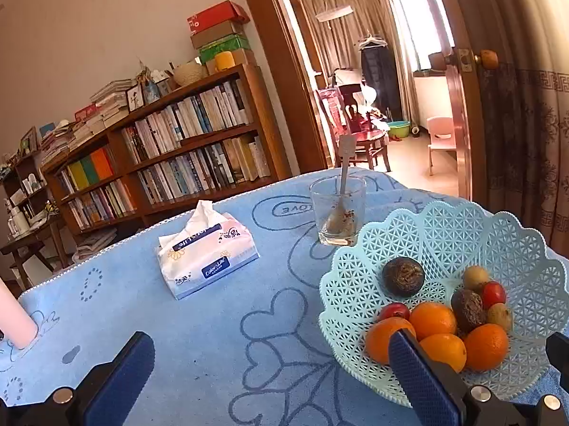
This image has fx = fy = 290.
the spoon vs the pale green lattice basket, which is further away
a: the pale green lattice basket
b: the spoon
b
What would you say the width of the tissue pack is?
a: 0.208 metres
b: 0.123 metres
b
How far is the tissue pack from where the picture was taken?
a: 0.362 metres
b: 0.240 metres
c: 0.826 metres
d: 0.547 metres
a
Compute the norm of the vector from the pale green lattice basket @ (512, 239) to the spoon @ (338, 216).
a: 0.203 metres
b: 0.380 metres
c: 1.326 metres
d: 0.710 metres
a
